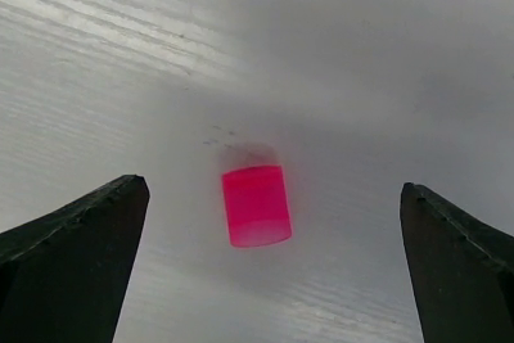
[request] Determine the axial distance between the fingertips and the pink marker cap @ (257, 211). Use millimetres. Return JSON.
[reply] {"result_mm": 28}
